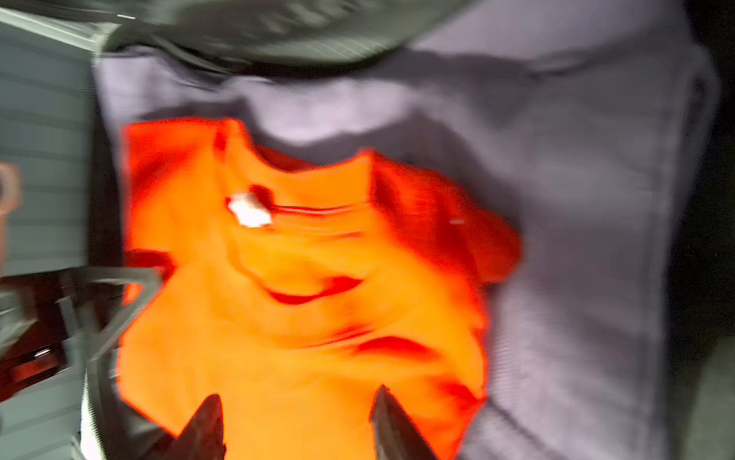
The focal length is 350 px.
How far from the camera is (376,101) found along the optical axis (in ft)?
0.573

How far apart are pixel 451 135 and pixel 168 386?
0.243 meters

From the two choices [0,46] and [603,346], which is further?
[0,46]

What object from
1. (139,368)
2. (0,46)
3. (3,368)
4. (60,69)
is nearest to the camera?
(3,368)

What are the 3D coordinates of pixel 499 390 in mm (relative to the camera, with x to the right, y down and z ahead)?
(45, 54, 140)

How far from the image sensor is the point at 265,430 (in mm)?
188

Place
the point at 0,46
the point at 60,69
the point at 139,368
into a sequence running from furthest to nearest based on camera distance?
the point at 60,69, the point at 0,46, the point at 139,368

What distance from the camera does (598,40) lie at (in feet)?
0.420

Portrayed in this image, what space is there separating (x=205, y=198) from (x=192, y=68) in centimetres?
9.5

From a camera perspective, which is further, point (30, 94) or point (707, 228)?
point (30, 94)

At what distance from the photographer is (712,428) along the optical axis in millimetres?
105

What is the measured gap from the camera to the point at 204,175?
224 millimetres

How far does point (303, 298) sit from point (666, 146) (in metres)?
0.147

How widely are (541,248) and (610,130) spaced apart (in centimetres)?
3.5

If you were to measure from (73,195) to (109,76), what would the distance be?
0.518 m

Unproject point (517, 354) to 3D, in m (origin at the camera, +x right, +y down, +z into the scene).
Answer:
(0.048, 0.039, 0.131)

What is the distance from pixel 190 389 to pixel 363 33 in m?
0.241

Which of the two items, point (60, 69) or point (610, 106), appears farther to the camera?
point (60, 69)

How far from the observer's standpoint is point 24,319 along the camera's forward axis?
126mm

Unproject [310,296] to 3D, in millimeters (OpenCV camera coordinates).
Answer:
(-32, 33, 183)

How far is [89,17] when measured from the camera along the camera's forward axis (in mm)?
212

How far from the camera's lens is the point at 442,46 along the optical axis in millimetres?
171

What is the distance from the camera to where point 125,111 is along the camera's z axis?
22.1cm
